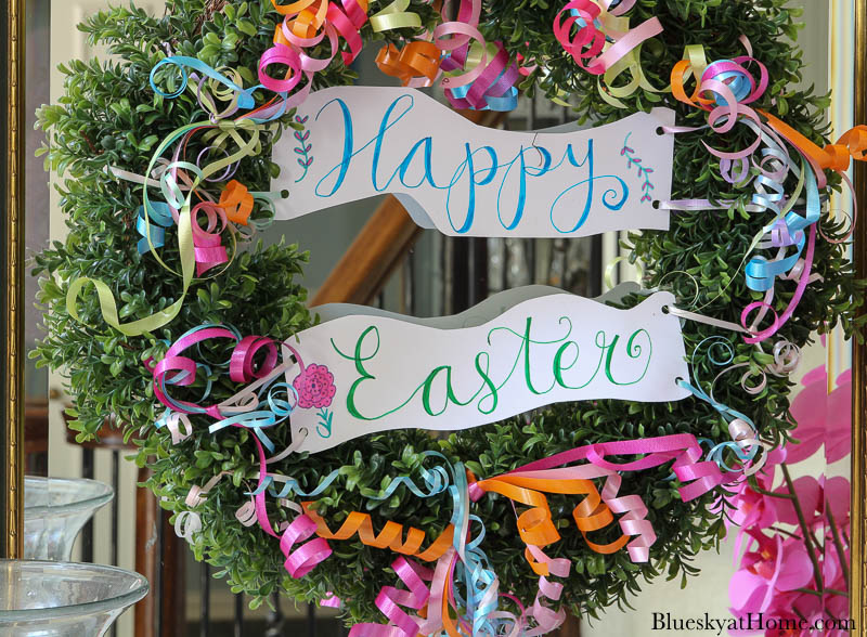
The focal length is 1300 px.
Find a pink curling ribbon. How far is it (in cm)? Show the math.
Position in the image: (651, 459)
Edge pixels: (508, 472), (719, 468)
Apparent size = √((719 − 508)² + (472 − 468)²) = 211 px
True size ≈ 14.8 cm
Depth = focal length × true size ÷ apparent size = 1300 × 14.8 ÷ 211 = 91.2 cm
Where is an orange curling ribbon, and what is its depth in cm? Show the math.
Position in the image: (542, 516)
Edge pixels: (470, 477), (629, 538)
Apparent size = √((629 − 470)² + (538 − 477)²) = 170 px
True size ≈ 11.8 cm
Depth = focal length × true size ÷ apparent size = 1300 × 11.8 ÷ 170 = 90.2 cm
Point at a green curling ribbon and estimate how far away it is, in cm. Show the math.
Position in the image: (183, 223)
Edge pixels: (112, 325), (240, 119)
Apparent size = √((240 − 112)² + (325 − 119)²) = 243 px
True size ≈ 16.0 cm
Depth = focal length × true size ÷ apparent size = 1300 × 16.0 ÷ 243 = 85.6 cm
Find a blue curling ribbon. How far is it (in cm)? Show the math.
Position in the image: (220, 78)
Edge pixels: (155, 65), (285, 109)
Apparent size = √((285 − 155)² + (109 − 65)²) = 137 px
True size ≈ 9.1 cm
Depth = focal length × true size ÷ apparent size = 1300 × 9.1 ÷ 137 = 86.4 cm
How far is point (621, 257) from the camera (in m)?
0.985
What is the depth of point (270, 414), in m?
0.888
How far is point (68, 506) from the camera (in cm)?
94.1
